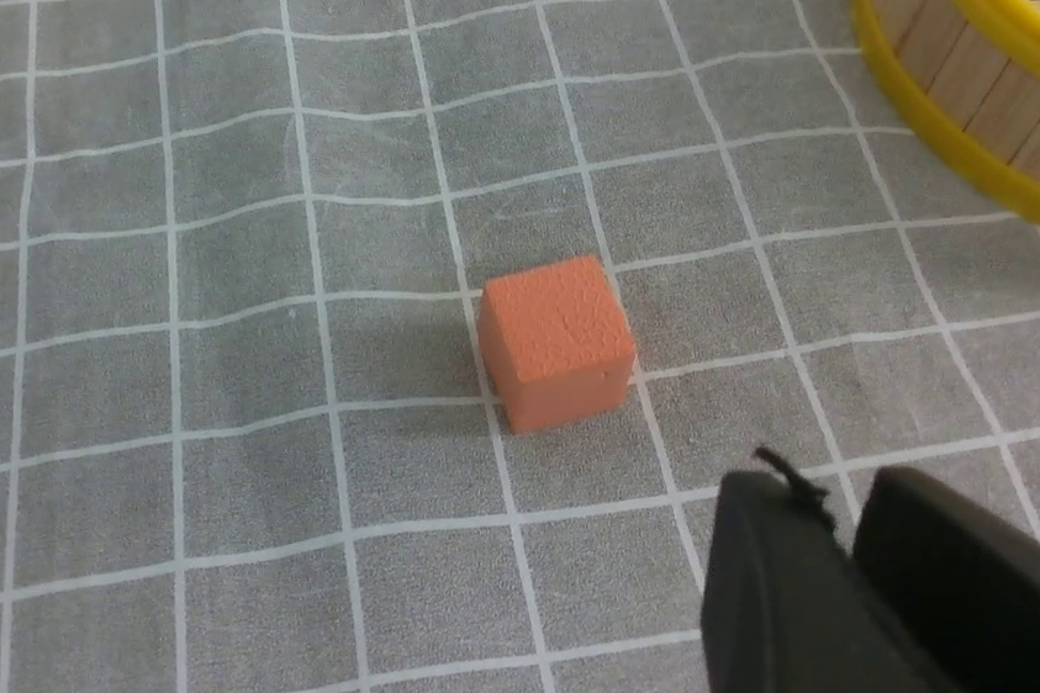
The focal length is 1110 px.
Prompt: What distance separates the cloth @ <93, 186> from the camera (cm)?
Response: 38.7 cm

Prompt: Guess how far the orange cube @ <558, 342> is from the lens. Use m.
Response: 0.314 m

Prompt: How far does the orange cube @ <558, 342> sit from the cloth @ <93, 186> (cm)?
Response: 17.5 cm

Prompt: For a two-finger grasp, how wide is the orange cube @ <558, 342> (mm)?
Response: 44 mm

